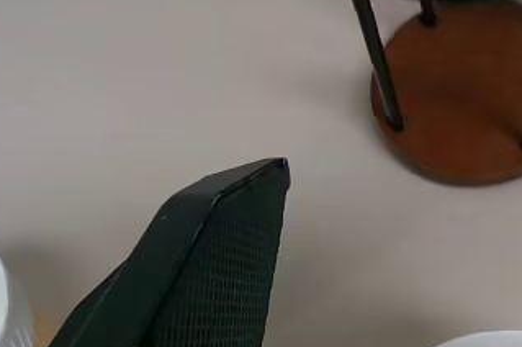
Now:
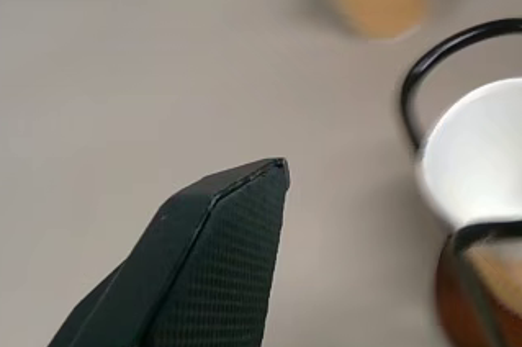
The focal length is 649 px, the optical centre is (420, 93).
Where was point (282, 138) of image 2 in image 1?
out of view
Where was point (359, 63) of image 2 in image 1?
out of view
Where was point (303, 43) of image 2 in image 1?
out of view
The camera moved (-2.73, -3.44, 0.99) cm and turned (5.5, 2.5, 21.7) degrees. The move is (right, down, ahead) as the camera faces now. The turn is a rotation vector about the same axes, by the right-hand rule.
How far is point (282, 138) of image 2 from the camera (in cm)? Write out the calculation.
In image 1: out of view, so can't triangulate
Depth by eye ≈ 38.1 cm
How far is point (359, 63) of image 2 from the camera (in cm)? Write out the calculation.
In image 1: out of view, so can't triangulate
Depth by eye ≈ 40.4 cm
